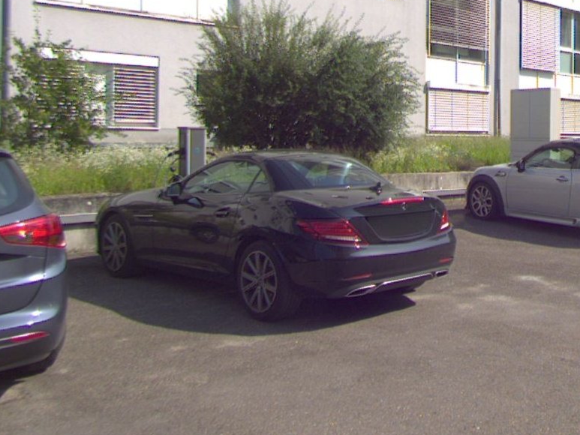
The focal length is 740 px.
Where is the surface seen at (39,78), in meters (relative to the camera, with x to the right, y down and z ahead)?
(-4.35, -2.41, 14.28)

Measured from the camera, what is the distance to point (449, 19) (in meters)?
23.4

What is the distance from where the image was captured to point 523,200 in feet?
35.6

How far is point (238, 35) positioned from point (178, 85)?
327 centimetres

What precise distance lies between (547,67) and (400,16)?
271 inches

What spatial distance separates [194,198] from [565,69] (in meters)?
20.7

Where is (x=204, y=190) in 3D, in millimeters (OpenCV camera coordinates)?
(-751, -244, 7104)

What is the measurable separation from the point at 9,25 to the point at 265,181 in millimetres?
7718

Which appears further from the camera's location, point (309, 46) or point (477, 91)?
point (477, 91)

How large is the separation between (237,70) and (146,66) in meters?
4.22

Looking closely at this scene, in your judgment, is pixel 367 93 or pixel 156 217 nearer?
pixel 156 217

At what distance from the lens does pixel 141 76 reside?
1599cm

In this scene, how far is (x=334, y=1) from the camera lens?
18337 mm

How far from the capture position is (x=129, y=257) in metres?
7.93

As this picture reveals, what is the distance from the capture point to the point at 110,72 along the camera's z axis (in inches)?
612

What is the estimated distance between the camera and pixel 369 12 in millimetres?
19034

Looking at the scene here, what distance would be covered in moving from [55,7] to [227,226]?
32.0ft

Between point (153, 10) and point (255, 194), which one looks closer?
point (255, 194)

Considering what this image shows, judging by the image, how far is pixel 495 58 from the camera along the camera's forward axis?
22.1 m

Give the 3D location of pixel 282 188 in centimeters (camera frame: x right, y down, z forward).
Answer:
(-5, -22, 618)

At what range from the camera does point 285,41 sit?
40.3 feet

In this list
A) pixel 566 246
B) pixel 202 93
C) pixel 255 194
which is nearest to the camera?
pixel 255 194

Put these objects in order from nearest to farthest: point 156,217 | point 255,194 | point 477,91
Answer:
1. point 255,194
2. point 156,217
3. point 477,91
